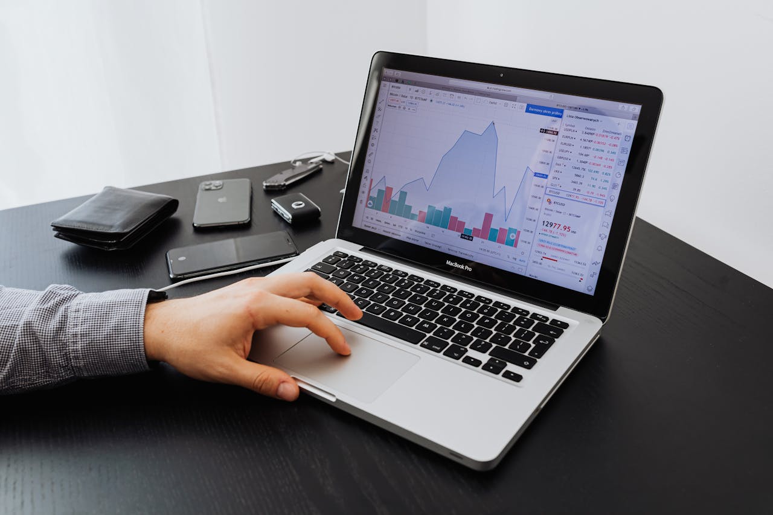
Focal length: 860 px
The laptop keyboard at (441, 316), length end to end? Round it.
Around 23 centimetres
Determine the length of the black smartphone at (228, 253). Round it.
Around 14 centimetres
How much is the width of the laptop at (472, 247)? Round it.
Around 37 centimetres
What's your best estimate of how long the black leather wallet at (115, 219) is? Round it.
Around 15 centimetres
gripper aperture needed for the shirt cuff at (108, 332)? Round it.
Around 8 centimetres
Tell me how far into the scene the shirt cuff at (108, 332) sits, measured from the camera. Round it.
Around 75 centimetres
